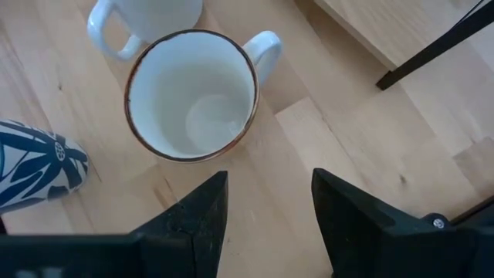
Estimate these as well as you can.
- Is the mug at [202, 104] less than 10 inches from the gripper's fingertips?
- yes
